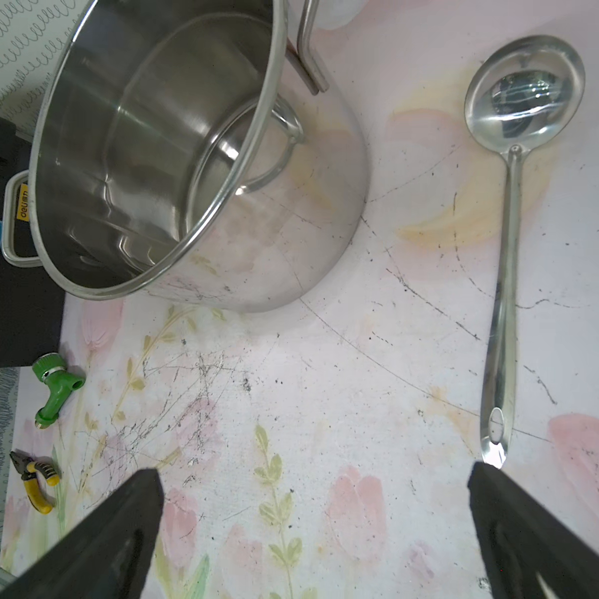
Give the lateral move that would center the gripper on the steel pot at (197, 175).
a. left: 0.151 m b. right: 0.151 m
a
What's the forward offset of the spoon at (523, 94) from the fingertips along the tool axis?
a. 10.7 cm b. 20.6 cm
b
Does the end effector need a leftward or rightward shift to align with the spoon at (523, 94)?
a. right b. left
a
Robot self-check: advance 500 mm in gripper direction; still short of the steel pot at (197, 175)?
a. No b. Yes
a
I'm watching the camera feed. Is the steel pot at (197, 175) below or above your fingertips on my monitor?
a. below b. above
b
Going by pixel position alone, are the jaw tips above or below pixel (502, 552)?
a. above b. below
a
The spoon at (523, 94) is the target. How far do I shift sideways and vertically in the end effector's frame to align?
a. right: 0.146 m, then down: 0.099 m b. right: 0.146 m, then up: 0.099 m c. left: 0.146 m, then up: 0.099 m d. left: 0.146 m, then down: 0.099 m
b
